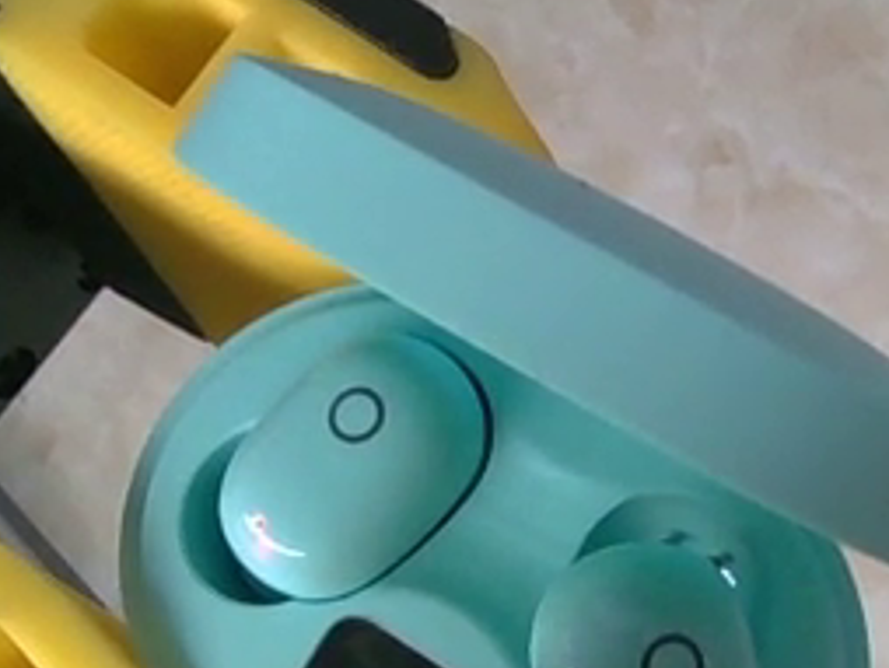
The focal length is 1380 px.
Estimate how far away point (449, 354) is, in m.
0.11
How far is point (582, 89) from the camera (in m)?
0.47
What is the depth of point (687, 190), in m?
0.45
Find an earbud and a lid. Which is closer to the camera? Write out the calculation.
Earbud: pixel (365, 452), depth ~ 10.1 cm
Lid: pixel (554, 278), depth ~ 8.0 cm
Compare the depths: 8.0 < 10.1
Closer to the camera: lid
